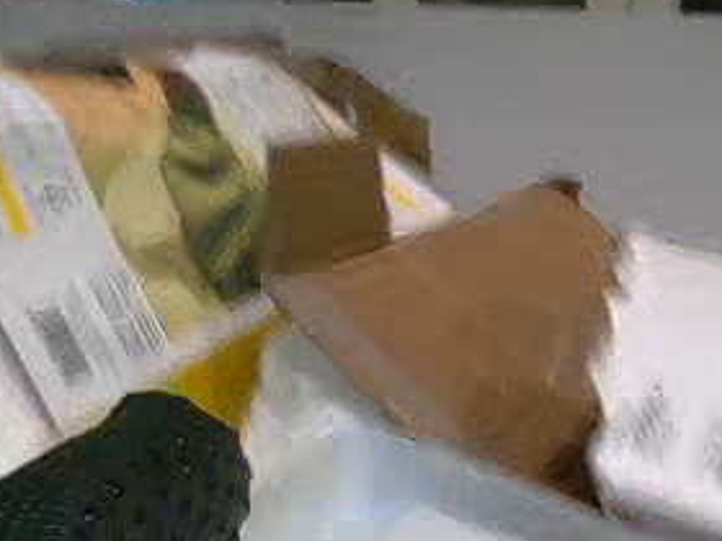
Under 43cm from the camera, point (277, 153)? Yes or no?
yes
